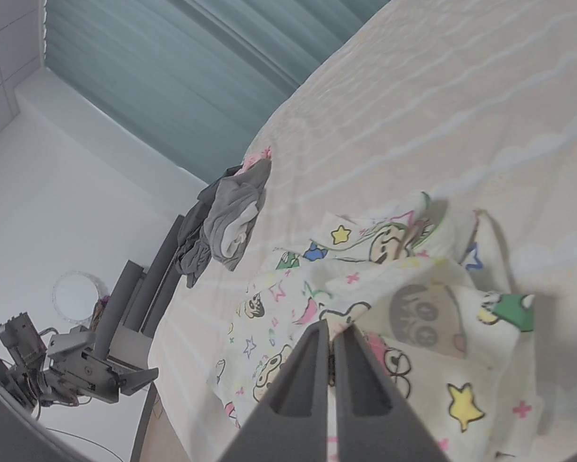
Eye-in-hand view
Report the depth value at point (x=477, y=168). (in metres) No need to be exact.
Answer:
about 0.15 metres
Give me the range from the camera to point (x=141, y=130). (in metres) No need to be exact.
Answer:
about 2.15 metres
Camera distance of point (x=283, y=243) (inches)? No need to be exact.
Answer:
about 15 inches
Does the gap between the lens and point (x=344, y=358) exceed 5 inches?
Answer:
no
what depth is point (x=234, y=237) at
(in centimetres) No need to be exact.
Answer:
about 53 centimetres
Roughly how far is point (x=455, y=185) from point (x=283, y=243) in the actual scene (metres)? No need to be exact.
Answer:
about 0.26 metres
